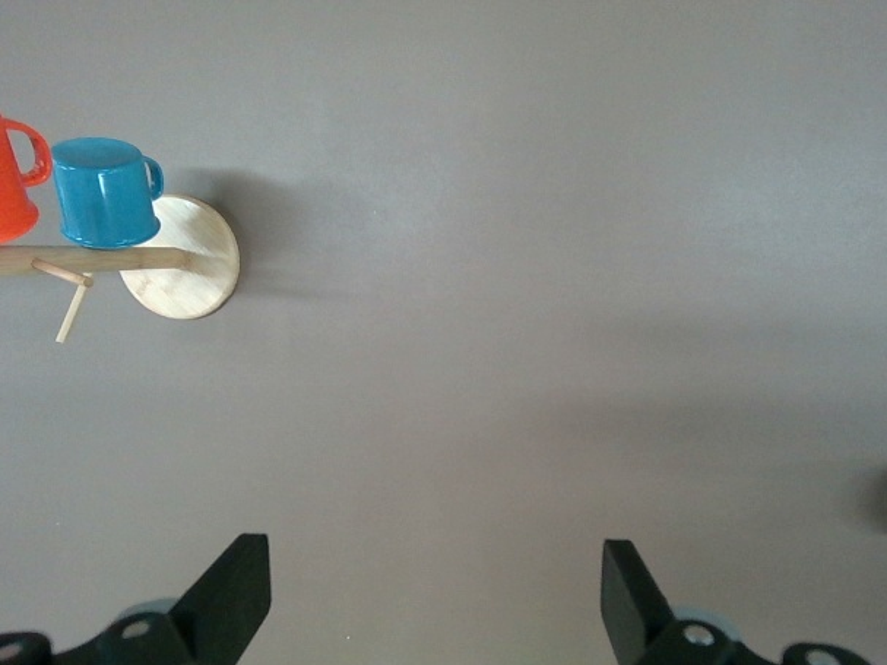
> Does the blue cup lie closer than 0.3 m to the tips of the claw? Yes or no?
No.
